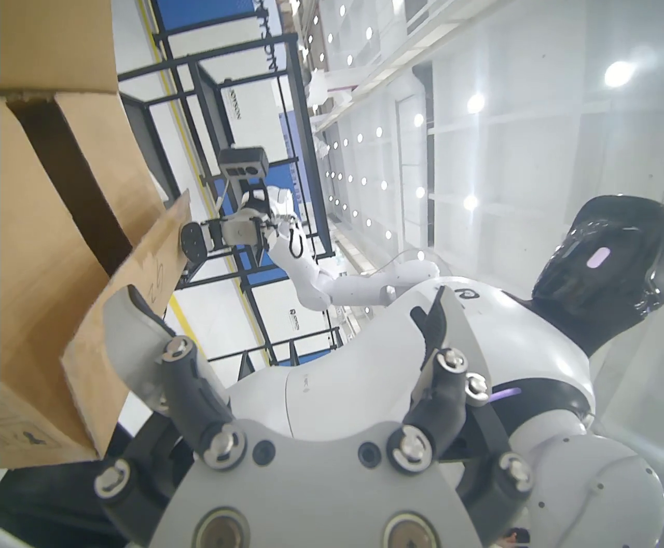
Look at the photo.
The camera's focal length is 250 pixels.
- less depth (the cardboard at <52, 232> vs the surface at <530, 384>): cardboard at <52, 232>
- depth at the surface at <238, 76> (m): 2.5
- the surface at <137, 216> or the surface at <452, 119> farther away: surface at <452, 119>
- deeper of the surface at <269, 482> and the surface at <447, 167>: surface at <447, 167>
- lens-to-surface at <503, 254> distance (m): 4.3
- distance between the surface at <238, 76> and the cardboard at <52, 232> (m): 3.2
